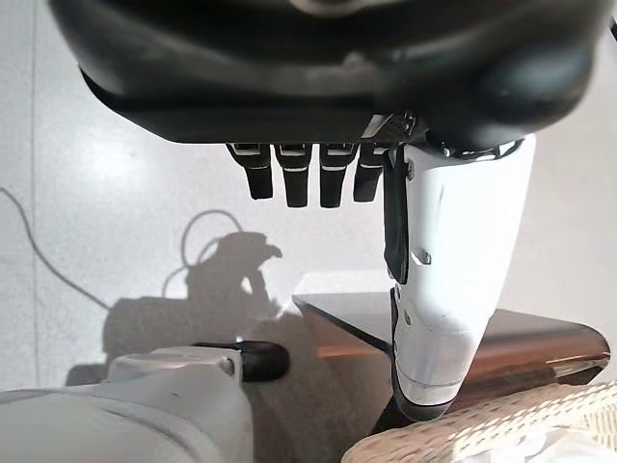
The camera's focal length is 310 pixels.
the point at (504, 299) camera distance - 65.9cm
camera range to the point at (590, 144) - 77.4cm
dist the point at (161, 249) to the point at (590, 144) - 100.8cm
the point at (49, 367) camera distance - 47.9cm
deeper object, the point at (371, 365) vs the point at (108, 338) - The point at (371, 365)
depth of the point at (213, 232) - 57.4cm
